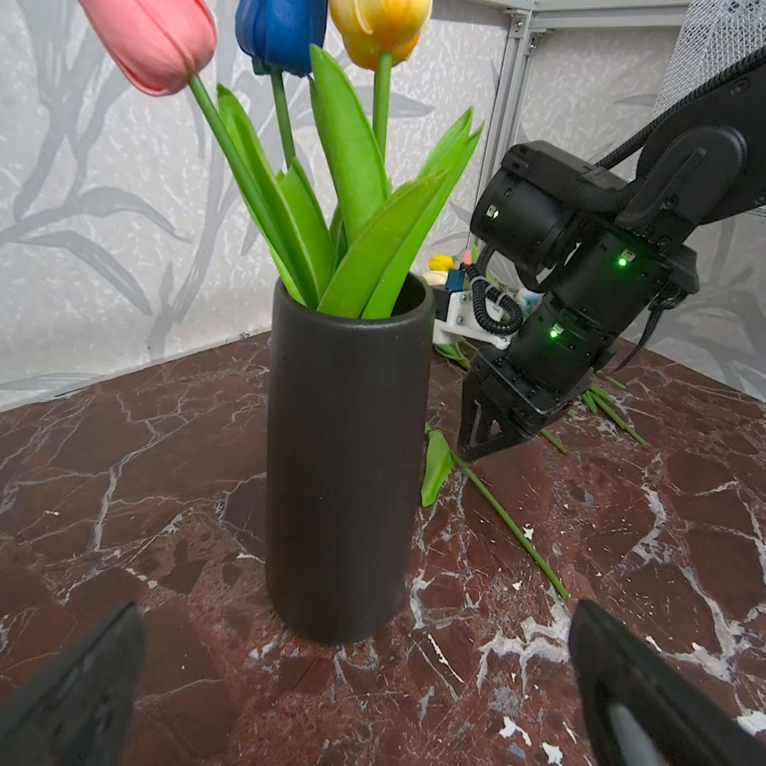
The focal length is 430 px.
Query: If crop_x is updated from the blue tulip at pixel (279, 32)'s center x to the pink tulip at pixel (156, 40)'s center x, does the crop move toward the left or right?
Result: left
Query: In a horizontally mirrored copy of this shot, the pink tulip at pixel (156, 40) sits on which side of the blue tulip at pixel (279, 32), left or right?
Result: right
